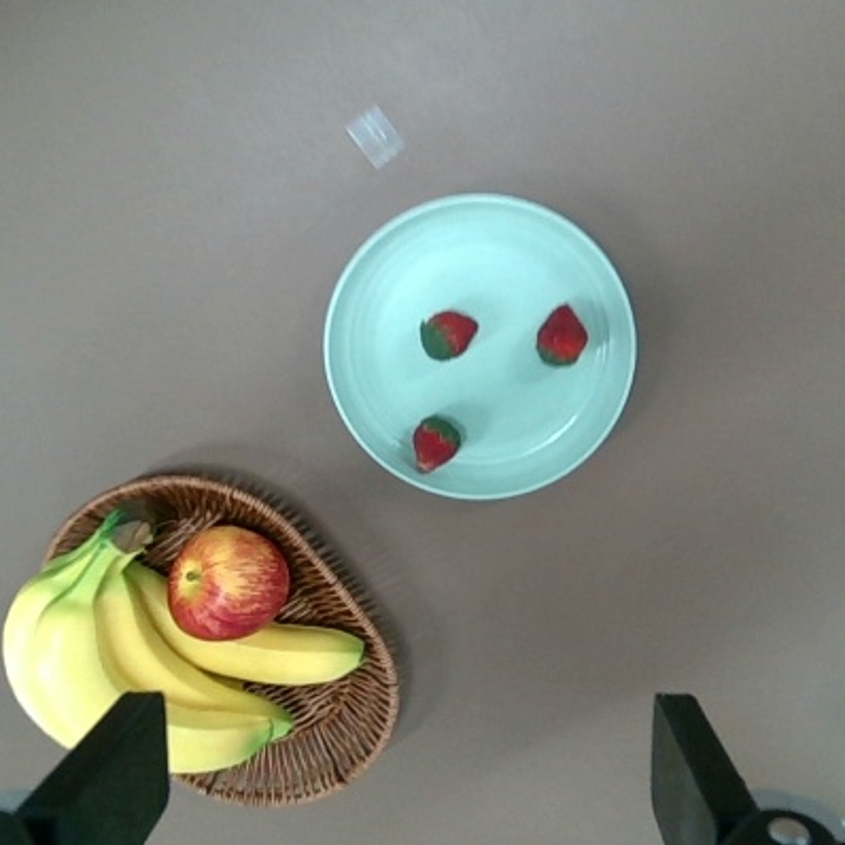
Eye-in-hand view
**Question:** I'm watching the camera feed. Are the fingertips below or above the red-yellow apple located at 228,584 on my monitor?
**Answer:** below

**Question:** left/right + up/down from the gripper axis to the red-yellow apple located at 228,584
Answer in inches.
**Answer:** left by 5.5in, down by 3.4in

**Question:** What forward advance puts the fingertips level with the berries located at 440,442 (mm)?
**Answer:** 369mm

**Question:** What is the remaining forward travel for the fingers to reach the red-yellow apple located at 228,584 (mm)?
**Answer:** 347mm

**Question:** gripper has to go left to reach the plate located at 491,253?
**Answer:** no

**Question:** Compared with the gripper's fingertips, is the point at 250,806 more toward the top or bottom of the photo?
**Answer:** bottom

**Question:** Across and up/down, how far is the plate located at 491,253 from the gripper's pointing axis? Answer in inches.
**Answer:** right by 1.0in, up by 4.8in

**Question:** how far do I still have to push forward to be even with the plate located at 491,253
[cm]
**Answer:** 37.0cm

